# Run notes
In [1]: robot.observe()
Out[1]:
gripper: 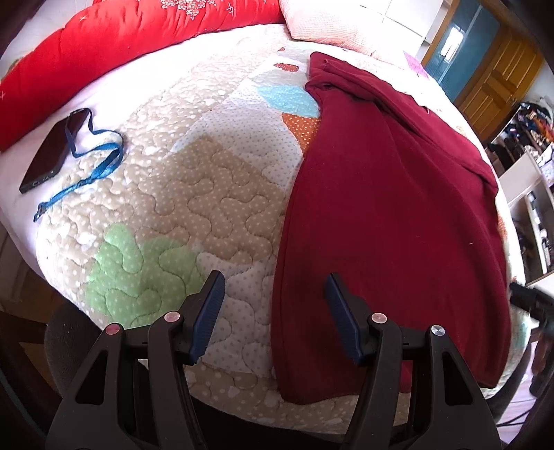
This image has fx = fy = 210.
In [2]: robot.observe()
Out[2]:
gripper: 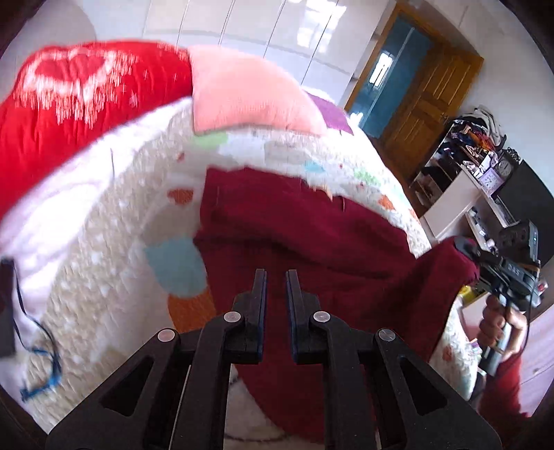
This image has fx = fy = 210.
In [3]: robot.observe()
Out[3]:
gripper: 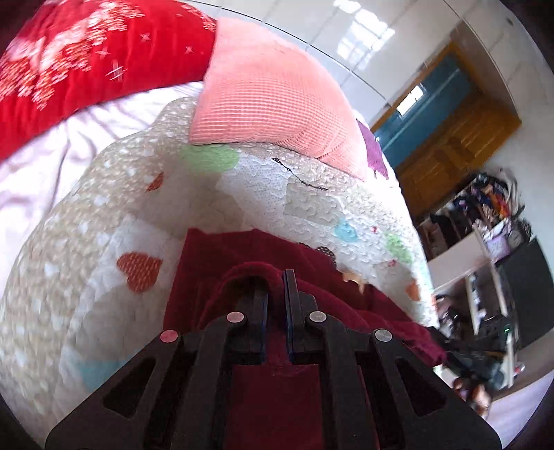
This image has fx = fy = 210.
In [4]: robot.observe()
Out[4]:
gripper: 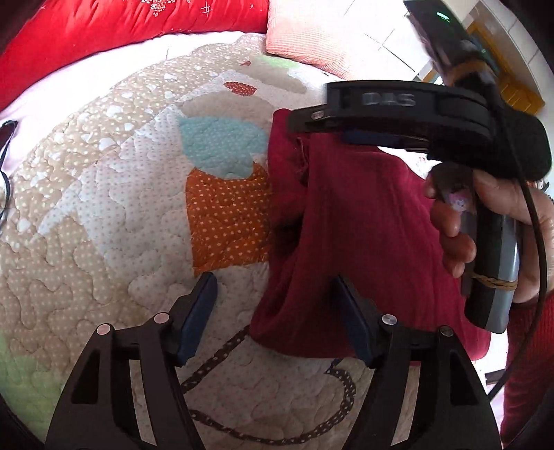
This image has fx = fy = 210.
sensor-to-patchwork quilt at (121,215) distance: 10.9 cm
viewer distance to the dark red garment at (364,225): 16.5 cm
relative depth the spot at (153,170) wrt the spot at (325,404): 3.0 cm
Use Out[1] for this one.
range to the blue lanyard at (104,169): 12.5 cm
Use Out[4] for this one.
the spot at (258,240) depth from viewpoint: 14.1 cm
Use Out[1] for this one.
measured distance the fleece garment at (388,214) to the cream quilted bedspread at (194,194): 15.5 cm
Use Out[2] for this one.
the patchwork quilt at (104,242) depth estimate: 21.4 cm
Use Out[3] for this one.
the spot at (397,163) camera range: 278.7 cm
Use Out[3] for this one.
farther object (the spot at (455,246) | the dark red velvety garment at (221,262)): The spot at (455,246)
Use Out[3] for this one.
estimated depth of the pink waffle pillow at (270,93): 28.1 cm
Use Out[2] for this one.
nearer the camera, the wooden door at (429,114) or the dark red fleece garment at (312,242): The dark red fleece garment
